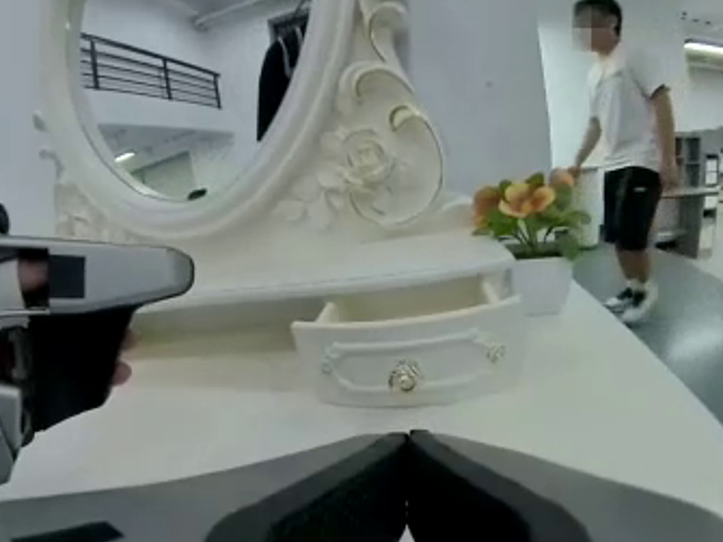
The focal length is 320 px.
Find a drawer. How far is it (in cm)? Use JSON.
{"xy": [434, 344], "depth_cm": 22.0}
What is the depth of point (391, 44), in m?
0.321
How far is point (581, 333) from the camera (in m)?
0.292
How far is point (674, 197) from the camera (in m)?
2.703
